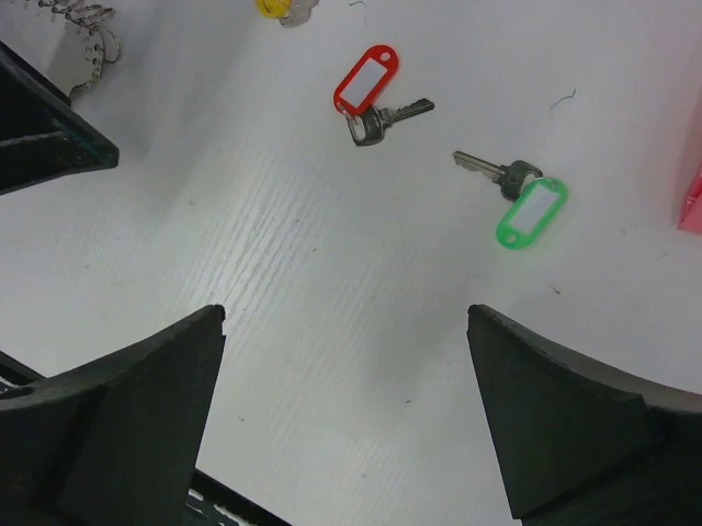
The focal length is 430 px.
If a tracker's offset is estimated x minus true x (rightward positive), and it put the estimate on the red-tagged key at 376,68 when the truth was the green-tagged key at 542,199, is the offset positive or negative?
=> negative
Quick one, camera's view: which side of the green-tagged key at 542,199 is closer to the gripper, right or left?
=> left
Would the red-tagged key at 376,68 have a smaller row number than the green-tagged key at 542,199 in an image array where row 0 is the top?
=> yes
